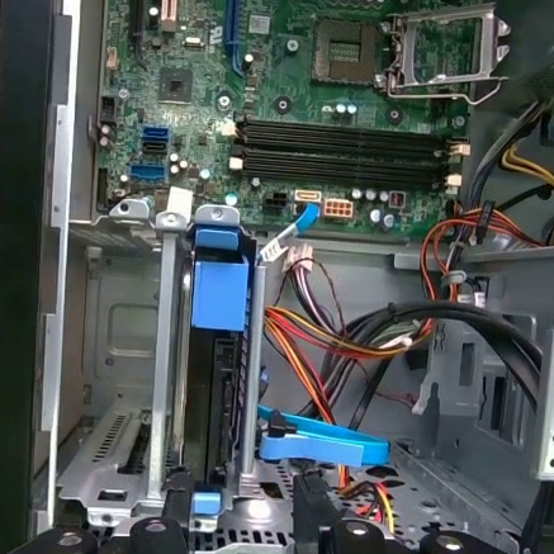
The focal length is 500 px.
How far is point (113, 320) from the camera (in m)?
0.35
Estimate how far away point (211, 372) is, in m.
0.20
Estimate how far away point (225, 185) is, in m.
0.33
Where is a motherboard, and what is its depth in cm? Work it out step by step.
Pixel: (252, 104)
Endpoints: (98, 119), (467, 119)
Span in pixels = 467 - 98 = 369 px
True span ≈ 24.5 cm
Distance = focal length * true span / span in pixels = 500 * 24.5 / 369 = 33.2 cm
